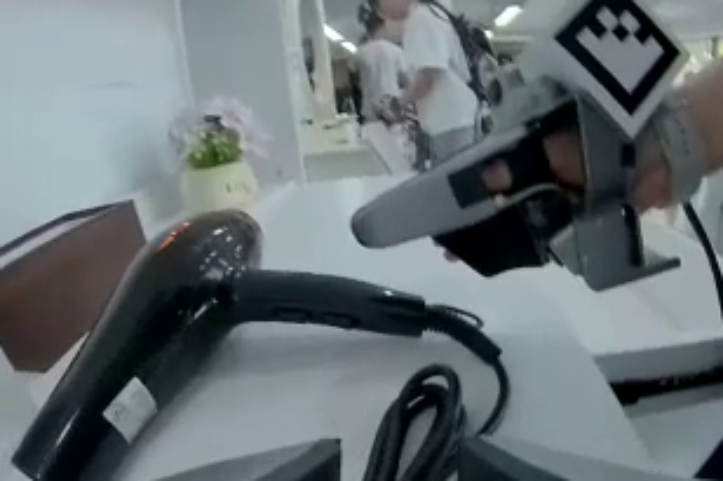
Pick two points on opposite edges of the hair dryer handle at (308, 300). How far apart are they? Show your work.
True size ≈ 12.9 cm
Opposite edges: (233, 294), (427, 310)
Size in pixels = √((427 − 233)² + (310 − 294)²) = 195 px
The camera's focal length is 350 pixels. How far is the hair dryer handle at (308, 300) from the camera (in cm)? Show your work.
Depth = focal length × true size ÷ size in pixels = 350 × 12.9 ÷ 195 = 23.2 cm
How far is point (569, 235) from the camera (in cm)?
18.1
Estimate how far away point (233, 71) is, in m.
0.680
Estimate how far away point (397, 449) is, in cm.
15.7
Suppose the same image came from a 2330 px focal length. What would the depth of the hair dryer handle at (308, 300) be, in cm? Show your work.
Depth = focal length × true size ÷ size in pixels = 2330 × 12.9 ÷ 195 = 154.1 cm
